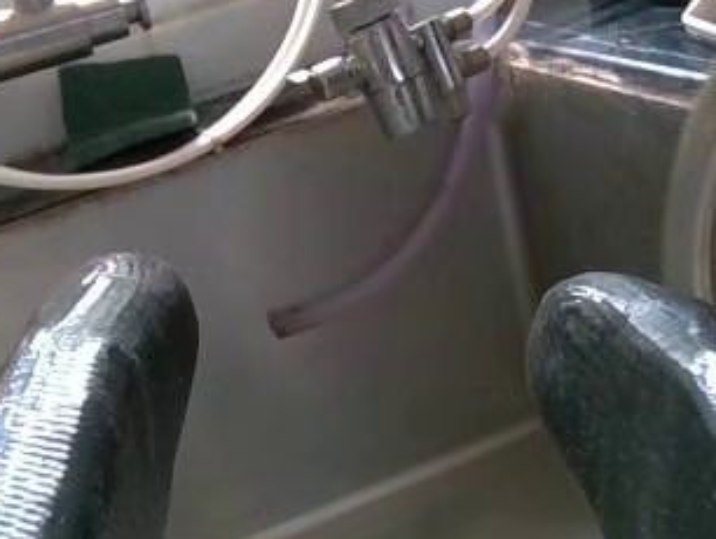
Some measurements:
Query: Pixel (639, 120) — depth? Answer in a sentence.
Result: It's 36.6 centimetres away.
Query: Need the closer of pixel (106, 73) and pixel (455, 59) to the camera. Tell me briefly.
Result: pixel (455, 59)
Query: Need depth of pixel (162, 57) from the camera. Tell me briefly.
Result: 46.5 centimetres, roughly.
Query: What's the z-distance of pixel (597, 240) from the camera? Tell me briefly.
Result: Around 42.9 centimetres.
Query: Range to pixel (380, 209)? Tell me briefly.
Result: About 48.1 centimetres from the camera.
